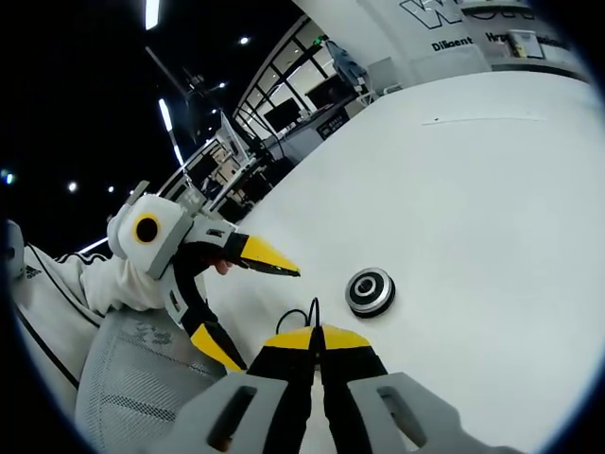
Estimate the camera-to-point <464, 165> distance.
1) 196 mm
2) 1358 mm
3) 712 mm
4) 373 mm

1

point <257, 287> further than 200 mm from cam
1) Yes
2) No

1

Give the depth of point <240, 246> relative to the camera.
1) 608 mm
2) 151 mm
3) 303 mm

2

